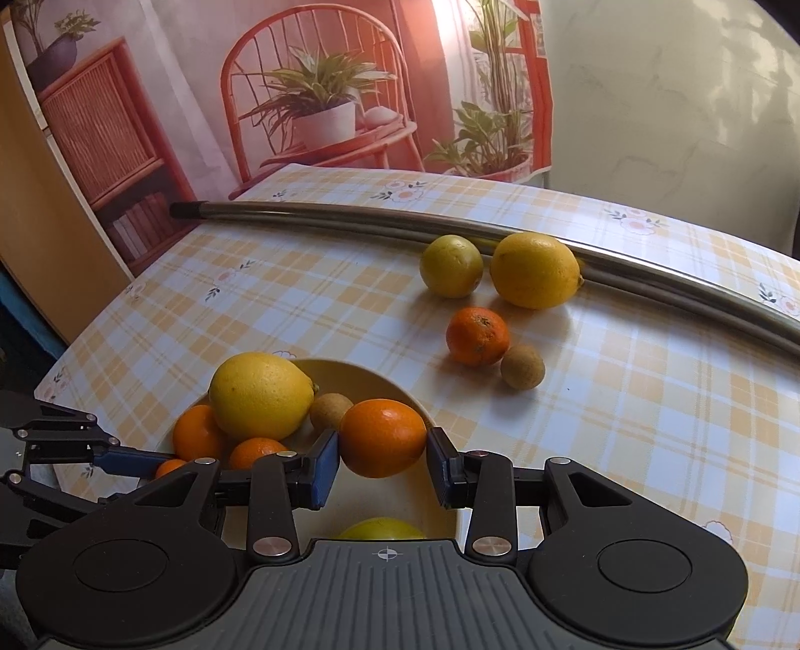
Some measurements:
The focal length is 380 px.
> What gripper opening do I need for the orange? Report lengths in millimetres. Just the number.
32
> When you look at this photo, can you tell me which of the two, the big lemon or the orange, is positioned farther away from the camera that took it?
big lemon
